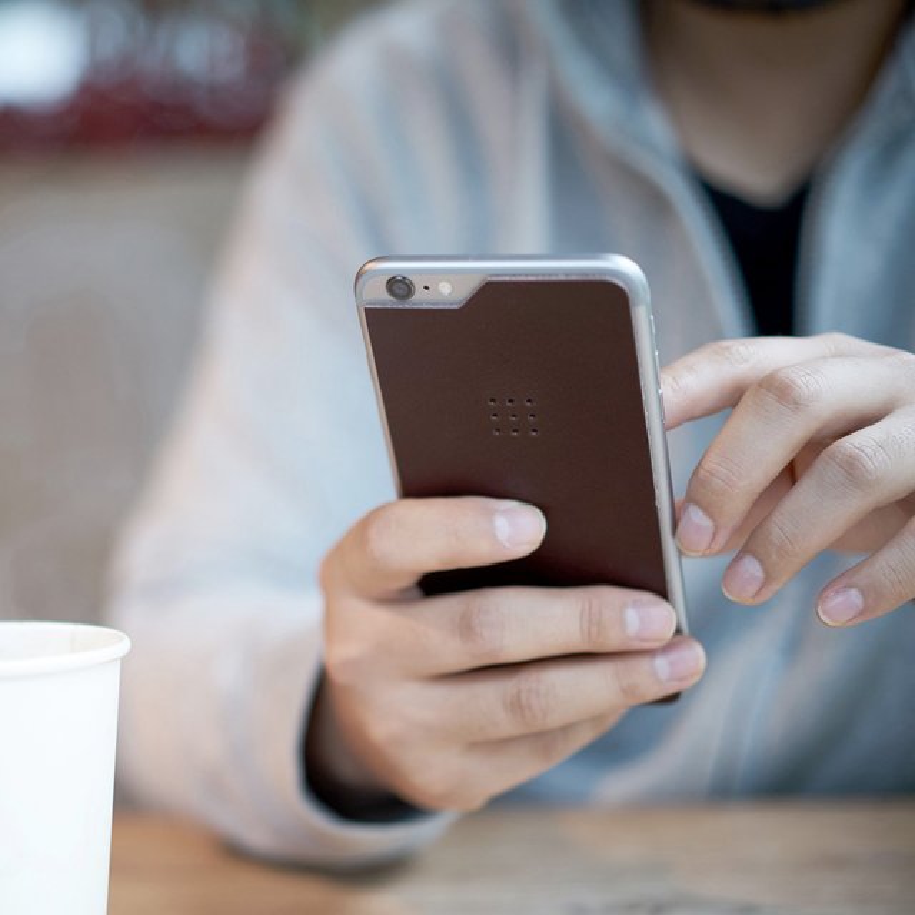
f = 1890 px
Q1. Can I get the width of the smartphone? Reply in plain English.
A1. Roughly 7.4 cm.

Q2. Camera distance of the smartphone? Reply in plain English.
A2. It's about 45.9 cm away.

